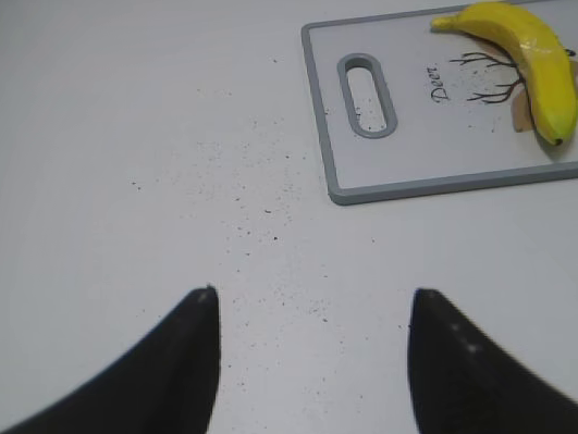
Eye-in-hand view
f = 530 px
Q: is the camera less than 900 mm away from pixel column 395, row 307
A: yes
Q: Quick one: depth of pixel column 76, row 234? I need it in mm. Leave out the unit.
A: 411
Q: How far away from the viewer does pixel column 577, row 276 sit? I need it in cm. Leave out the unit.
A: 35.9
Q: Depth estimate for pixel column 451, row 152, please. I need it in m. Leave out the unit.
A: 0.421
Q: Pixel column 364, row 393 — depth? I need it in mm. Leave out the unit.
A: 327
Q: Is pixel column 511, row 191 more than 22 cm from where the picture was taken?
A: yes
